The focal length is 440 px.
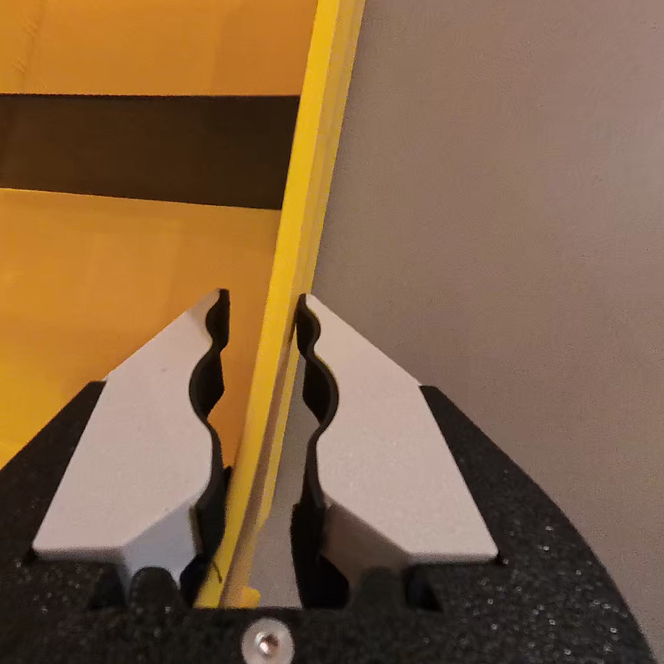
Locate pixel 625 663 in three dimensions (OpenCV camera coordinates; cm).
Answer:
(3.3, 3.9, 5.7)

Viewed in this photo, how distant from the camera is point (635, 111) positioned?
201 mm

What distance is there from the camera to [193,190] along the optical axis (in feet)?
0.611

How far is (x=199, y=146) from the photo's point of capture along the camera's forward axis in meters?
0.154

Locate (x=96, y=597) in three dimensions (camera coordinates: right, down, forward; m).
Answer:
(-0.032, 0.035, 0.053)

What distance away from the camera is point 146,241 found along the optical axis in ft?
0.654

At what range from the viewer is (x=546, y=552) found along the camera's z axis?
69 mm

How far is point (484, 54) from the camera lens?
0.702 feet

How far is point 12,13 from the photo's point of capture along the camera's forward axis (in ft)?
0.679

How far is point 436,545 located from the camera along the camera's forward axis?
0.067 metres

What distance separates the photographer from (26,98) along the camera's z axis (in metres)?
0.136
